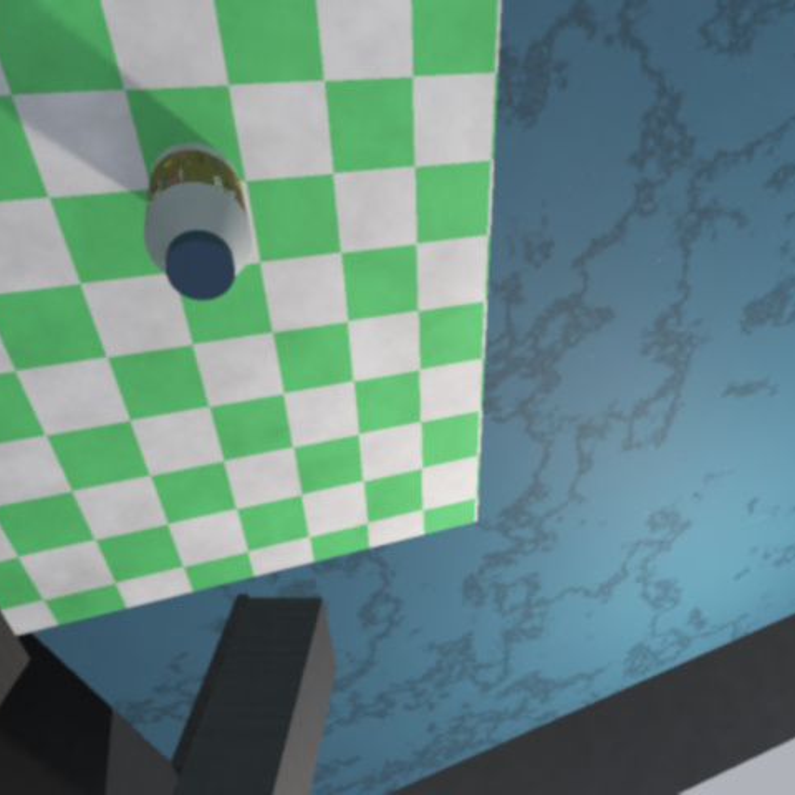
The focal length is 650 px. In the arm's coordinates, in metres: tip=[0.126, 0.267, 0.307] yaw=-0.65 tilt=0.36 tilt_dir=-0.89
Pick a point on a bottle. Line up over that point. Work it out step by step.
Bottle: pixel (196, 221)
Going straight down, the gripper lands at: (167, 99)
Gap right in the image ≈ 0.005 m
Gap up in the image ≈ -0.033 m
Image right, in the arm's axes = (cos(yaw), sin(yaw)) = (cos(-0.65), sin(-0.65)) = (0.796, -0.605)
Image up, in the arm's axes = (-sin(yaw), cos(yaw)) = (0.605, 0.796)
Move = gap right * image right + gap up * image up = 0.005 * (0.796, -0.605) + (-0.033) * (0.605, 0.796) = (-0.016, -0.029) m
Target = tip + move = (0.126, 0.267) + (-0.016, -0.029) = (0.110, 0.238) m
Distance to move = sqrt((-0.016)^2 + (-0.029)^2) = 0.033 m
Lined up already (within 0.02 m)? 0.033 >= 0.02, so no
